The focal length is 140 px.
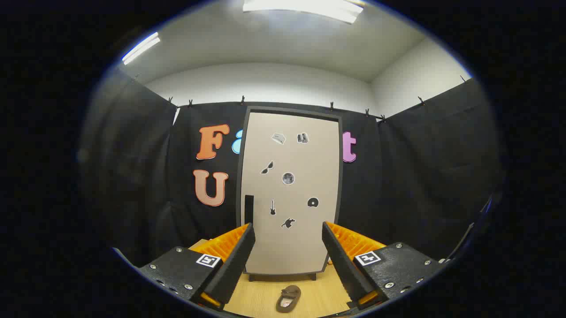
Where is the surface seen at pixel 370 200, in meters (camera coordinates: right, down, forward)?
(0.687, 0.336, 1.027)

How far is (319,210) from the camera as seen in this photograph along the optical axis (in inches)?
18.43

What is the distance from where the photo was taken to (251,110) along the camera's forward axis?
498 millimetres

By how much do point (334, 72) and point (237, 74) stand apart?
1421 mm

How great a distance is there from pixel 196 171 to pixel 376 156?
1454mm

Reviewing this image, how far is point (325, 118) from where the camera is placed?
515 mm

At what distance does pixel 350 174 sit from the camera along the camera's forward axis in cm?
106.2

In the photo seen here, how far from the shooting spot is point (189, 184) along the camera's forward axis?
89.3 cm

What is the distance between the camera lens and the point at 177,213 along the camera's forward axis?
2.708 feet

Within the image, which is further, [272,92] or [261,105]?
[272,92]

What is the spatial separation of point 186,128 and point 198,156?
12.83 inches

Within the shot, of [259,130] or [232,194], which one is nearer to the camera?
[259,130]

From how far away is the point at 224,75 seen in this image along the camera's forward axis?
148.1cm

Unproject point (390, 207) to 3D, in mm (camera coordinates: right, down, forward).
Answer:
(830, 392, 900)

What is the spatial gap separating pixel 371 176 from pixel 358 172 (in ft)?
0.42

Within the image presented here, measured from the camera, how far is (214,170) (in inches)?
36.26

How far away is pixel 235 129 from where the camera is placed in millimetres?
986

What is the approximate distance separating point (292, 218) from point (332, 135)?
1.210 ft

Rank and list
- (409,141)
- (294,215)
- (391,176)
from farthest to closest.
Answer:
(391,176)
(409,141)
(294,215)

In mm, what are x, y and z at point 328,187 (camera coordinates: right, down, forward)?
(142, 88, 481)

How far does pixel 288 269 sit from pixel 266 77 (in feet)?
6.92

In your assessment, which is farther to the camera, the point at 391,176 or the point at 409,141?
the point at 391,176

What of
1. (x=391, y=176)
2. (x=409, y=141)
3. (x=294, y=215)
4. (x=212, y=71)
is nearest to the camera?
(x=294, y=215)
